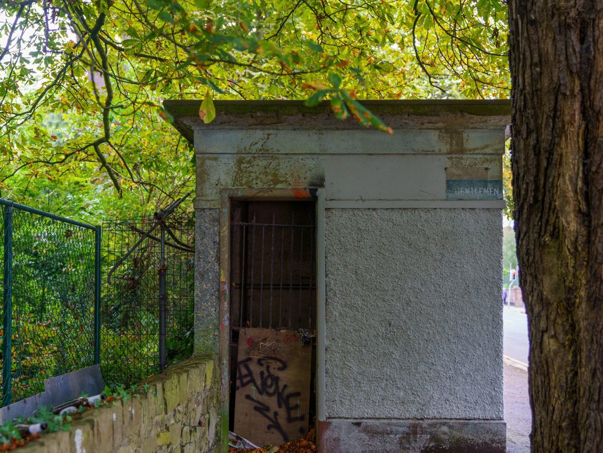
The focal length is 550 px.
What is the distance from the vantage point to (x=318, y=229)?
5.06 metres

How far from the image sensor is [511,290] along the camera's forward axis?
54344 mm

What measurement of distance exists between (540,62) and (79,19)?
5.01 metres

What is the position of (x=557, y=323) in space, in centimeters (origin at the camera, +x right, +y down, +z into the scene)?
(122, 46, 264)

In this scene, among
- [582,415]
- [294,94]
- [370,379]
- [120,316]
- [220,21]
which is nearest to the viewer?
[582,415]

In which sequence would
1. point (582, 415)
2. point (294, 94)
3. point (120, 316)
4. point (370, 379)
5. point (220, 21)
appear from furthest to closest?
point (294, 94)
point (120, 316)
point (370, 379)
point (220, 21)
point (582, 415)

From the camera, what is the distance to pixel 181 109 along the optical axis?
4887 mm

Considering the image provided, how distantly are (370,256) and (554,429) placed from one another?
2.56 m

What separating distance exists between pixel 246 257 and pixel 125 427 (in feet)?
10.5

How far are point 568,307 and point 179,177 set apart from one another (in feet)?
31.6

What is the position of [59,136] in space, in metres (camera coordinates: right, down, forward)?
(-6.02, -2.25, 13.75)

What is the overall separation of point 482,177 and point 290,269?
2136 millimetres

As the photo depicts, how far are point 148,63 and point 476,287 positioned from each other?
7233mm

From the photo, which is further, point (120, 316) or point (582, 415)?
point (120, 316)

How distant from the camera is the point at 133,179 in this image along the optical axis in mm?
8984

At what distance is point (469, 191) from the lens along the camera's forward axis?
506cm

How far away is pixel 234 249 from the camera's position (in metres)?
5.46

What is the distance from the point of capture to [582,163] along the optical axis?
260 centimetres

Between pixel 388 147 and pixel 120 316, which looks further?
pixel 120 316

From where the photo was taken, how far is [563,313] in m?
2.63

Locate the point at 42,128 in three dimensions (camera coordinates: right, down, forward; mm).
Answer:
(-5146, -1939, 10992)

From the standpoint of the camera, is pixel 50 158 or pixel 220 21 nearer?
pixel 220 21

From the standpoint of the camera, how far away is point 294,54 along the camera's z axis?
2883mm
